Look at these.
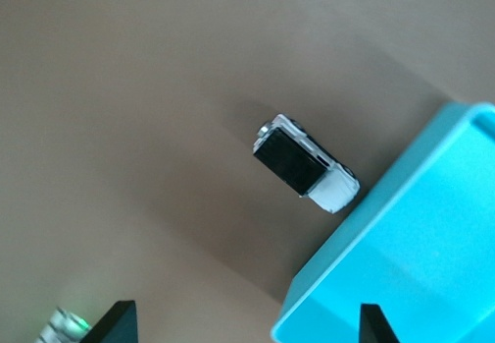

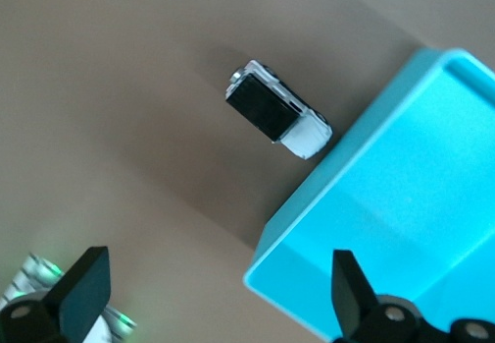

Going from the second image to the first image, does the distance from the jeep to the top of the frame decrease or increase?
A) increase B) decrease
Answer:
A)
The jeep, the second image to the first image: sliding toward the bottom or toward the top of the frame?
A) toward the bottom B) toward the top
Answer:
A)
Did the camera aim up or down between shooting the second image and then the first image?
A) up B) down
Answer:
A)
